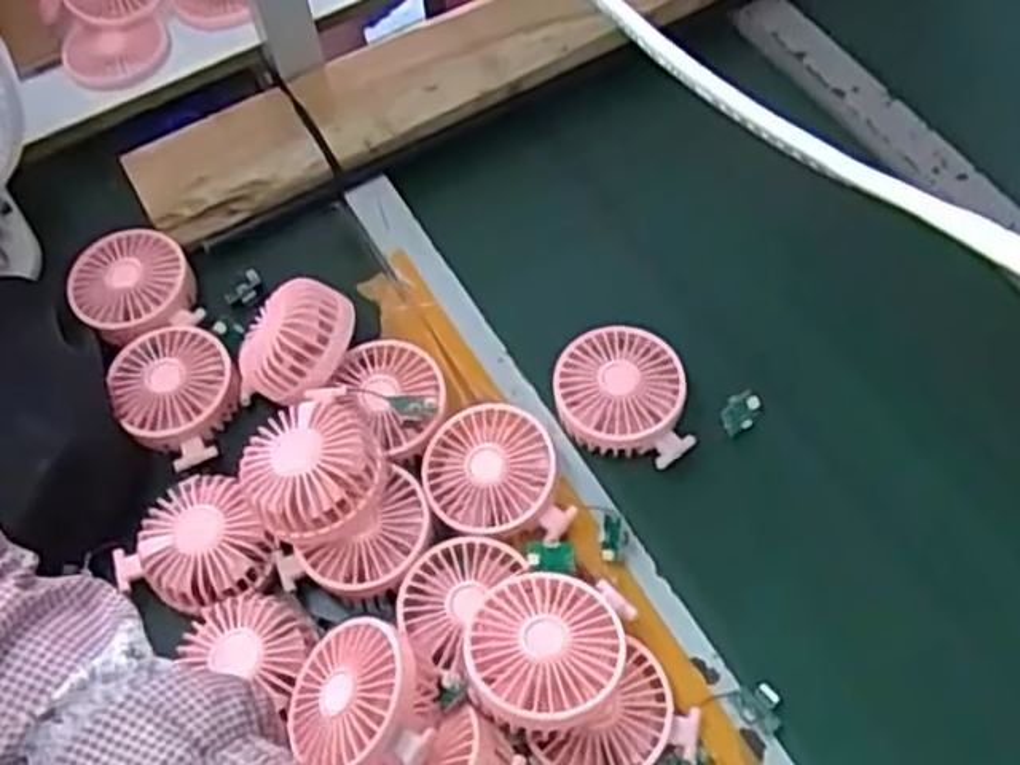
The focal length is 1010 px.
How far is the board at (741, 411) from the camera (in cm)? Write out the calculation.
Endpoints: (721, 422), (761, 401)
Physical span ≈ 3.1 cm
Apparent span = √((761 - 721)² + (422 - 401)²) = 45 px
Distance from the camera = focal length · physical span / apparent span = 1010 · 3.1 / 45 = 69.6 cm
